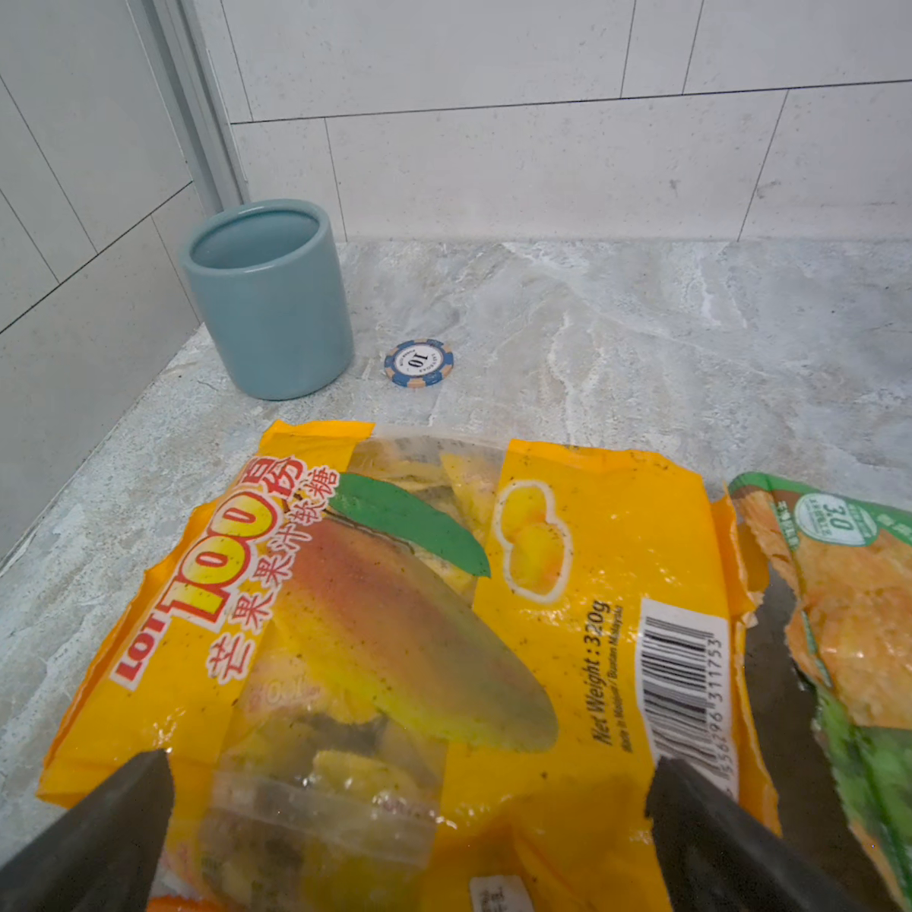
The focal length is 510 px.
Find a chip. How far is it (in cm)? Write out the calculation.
Position in the image: (418, 362)
Opposite edges: (384, 363), (454, 363)
Size in the image = 454 - 384 = 70 px
Physical size: about 4.1 cm
Distance = focal length * physical size / size in the image = 510 * 4.1 / 70 = 29.9 cm
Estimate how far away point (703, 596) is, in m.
0.138
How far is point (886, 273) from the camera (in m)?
0.299
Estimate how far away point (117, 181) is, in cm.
32.2
